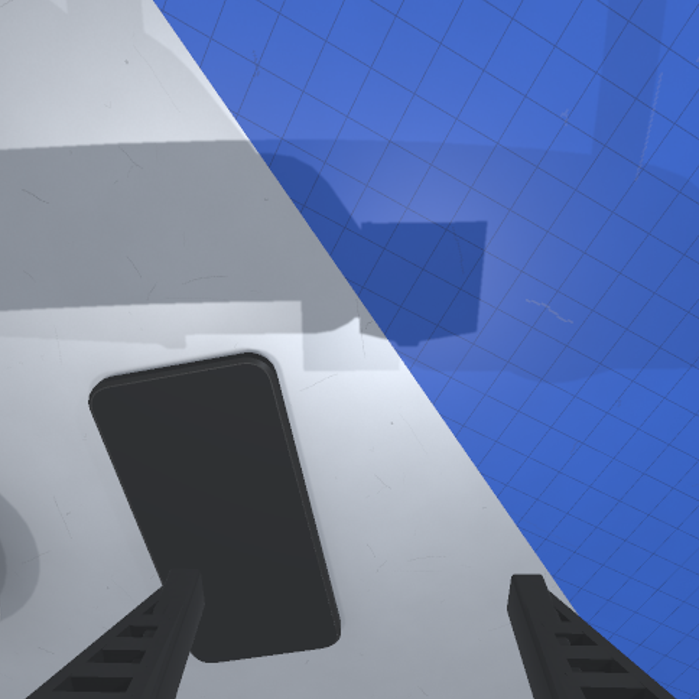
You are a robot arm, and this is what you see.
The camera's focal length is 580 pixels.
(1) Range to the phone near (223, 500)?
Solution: 24.4 cm
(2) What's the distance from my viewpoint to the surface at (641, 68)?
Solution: 19.3 cm
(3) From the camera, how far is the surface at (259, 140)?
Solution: 19.9 cm
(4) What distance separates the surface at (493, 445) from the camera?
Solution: 24.5 cm
